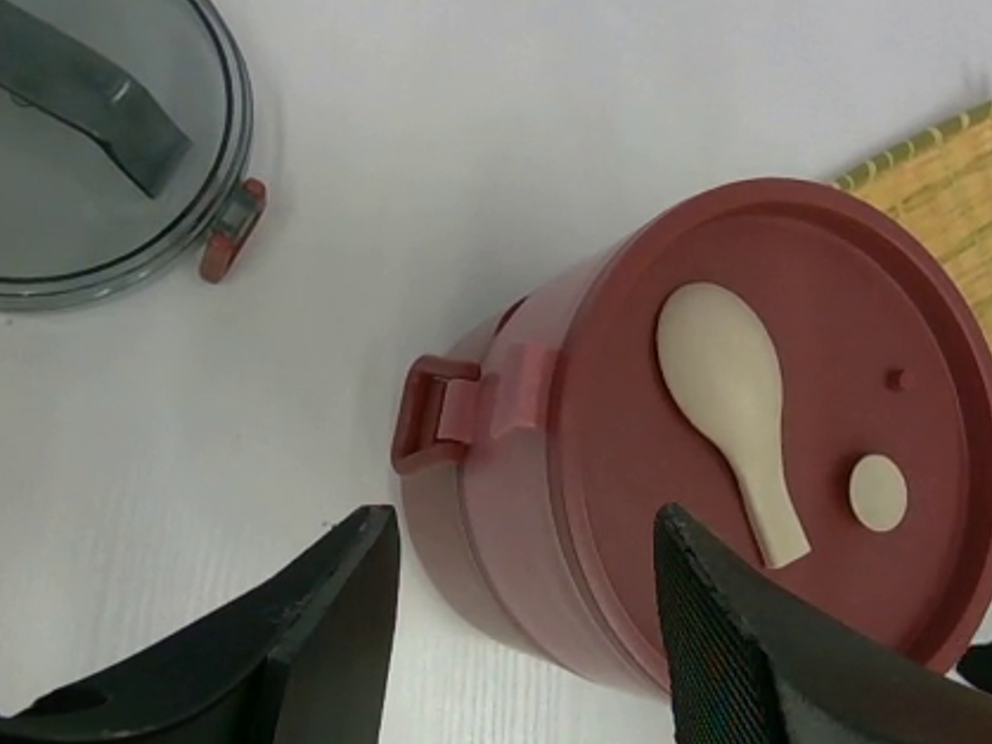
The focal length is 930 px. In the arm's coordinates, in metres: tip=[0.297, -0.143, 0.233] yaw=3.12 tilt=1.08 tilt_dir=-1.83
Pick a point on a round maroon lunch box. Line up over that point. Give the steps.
Round maroon lunch box: at (540, 444)
Where the gripper would land: (295, 546)
Error right in the image ≈ 0.032 m
Error up in the image ≈ 0.022 m
Image right, in the arm's axes = (cos(yaw), sin(yaw)) = (cos(3.12), sin(3.12)) = (-1.000, 0.022)
Image up, in the arm's axes = (-sin(yaw), cos(yaw)) = (-0.022, -1.000)
Move = error right · image right + error up · image up = 0.032 · (-1.000, 0.022) + 0.022 · (-0.022, -1.000) = (-0.032, -0.021) m
New position = tip + move = (0.297, -0.143) + (-0.032, -0.021) = (0.265, -0.164) m
Distance to move = √((-0.032)² + (-0.021)²) = 0.038 m
Already lined up (within 0.02 m)? 0.038 ≥ 0.02, so no
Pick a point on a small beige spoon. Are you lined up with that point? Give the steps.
Small beige spoon: at (720, 366)
Where the gripper would land: (295, 546)
Error right in the image ≈ 0.076 m
Error up in the image ≈ 0.043 m
Image right, in the arm's axes = (cos(yaw), sin(yaw)) = (cos(3.12), sin(3.12)) = (-1.000, 0.022)
Image up, in the arm's axes = (-sin(yaw), cos(yaw)) = (-0.022, -1.000)
Move = error right · image right + error up · image up = 0.076 · (-1.000, 0.022) + 0.043 · (-0.022, -1.000) = (-0.077, -0.041) m
New position = tip + move = (0.297, -0.143) + (-0.077, -0.041) = (0.220, -0.184) m
Distance to move = √((-0.077)² + (-0.041)²) = 0.087 m
Lined up (within 0.02 m)? 0.087 ≥ 0.02, so no
